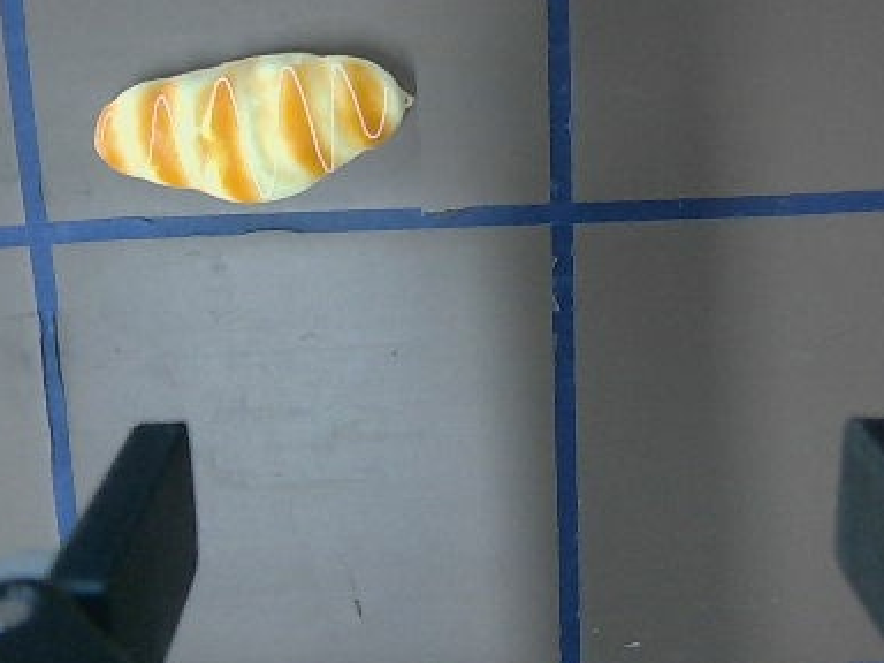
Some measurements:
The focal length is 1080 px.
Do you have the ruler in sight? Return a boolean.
False
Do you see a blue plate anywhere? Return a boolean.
False
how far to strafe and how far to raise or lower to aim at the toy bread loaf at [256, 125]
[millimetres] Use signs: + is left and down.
[94, 0]
